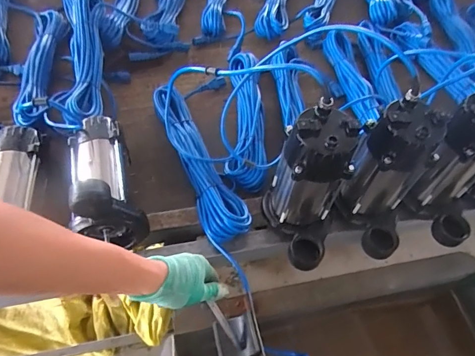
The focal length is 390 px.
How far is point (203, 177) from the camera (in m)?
0.691
